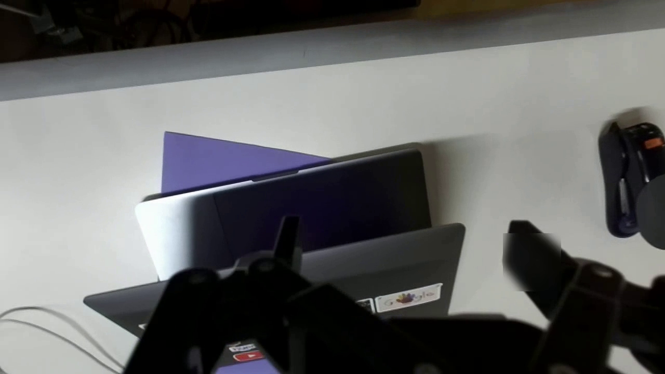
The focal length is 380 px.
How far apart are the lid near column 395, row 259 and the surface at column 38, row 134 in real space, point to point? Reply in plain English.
roughly 370mm
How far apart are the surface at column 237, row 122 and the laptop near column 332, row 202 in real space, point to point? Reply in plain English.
roughly 127mm
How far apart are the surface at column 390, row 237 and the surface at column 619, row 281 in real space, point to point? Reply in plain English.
roughly 202mm
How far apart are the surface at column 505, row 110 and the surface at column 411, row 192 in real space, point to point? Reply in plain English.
roughly 128mm
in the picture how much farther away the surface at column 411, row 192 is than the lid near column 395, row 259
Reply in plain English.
About 84mm.
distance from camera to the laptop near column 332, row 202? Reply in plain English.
404mm, roughly.
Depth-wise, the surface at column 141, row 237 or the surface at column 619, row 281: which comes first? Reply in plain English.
I'd say the surface at column 619, row 281.
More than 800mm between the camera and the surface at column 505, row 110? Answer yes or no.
no
